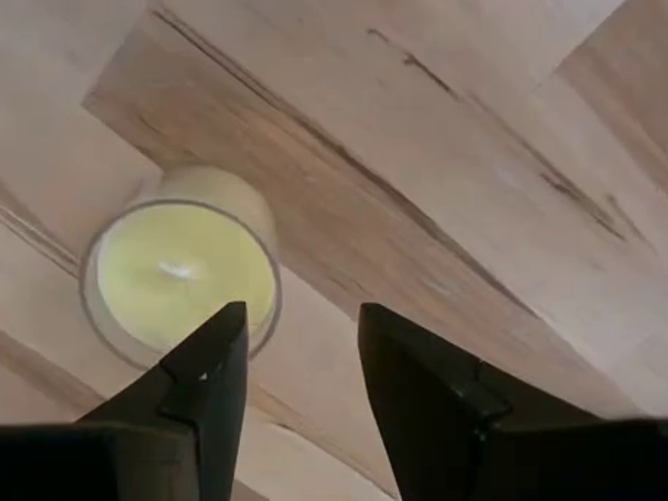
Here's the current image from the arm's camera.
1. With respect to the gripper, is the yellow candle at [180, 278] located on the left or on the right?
left
